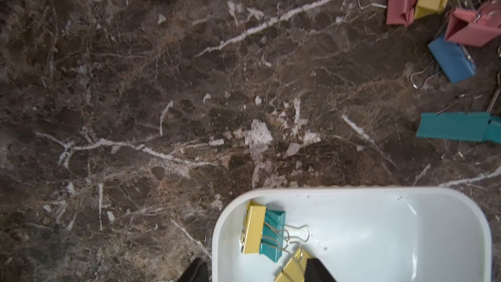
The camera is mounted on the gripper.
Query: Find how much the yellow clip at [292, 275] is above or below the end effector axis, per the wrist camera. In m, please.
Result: 0.128 m down
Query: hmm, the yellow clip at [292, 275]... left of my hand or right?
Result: right
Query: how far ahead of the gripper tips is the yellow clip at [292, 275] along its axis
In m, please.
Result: about 0.082 m
